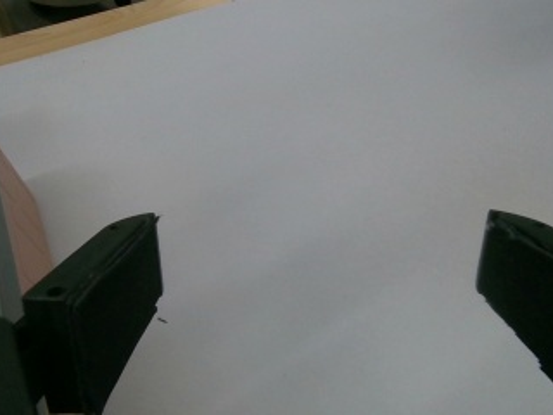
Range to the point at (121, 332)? 2.9 in
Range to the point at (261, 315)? 8.0 in
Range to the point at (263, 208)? 9.6 in
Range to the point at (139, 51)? 13.8 in
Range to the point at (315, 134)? 11.2 in
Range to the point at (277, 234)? 9.2 in
